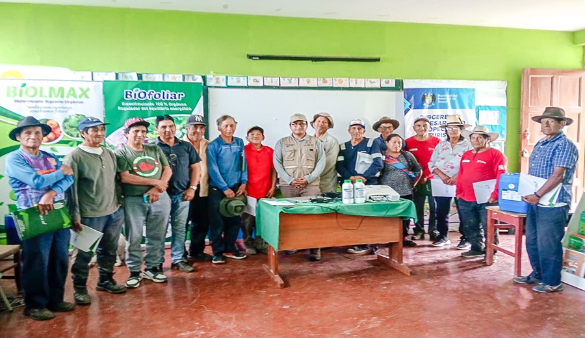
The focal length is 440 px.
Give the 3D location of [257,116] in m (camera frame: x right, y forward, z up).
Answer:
(-0.44, 5.52, 0.66)

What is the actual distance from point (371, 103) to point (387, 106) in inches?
9.3

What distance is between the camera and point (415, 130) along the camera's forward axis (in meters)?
5.72

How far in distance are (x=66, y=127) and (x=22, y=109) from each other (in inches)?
19.4

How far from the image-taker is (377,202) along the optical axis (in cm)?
411

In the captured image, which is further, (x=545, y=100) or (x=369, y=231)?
(x=545, y=100)

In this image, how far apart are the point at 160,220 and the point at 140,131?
0.80 m

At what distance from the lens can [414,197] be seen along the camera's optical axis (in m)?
5.44

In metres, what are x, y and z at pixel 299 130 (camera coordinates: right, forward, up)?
(0.08, 4.70, 0.41)

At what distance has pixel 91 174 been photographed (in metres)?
3.37

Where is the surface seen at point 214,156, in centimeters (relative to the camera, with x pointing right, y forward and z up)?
(-81, 452, 12)

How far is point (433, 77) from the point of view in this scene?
6094 mm

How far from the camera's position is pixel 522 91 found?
6160 millimetres

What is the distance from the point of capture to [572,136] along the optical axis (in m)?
6.36

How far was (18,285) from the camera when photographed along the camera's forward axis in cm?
373

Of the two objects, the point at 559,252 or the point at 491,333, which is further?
the point at 559,252

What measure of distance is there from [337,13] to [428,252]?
3.09 m

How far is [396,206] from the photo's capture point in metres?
4.13

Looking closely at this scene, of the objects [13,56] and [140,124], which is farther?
[13,56]

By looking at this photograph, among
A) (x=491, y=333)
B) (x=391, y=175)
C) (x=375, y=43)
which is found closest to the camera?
(x=491, y=333)

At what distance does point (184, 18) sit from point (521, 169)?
5.06 m

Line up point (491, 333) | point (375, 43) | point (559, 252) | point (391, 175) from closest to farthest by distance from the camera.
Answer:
point (491, 333) → point (559, 252) → point (391, 175) → point (375, 43)

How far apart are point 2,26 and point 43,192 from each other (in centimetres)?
300
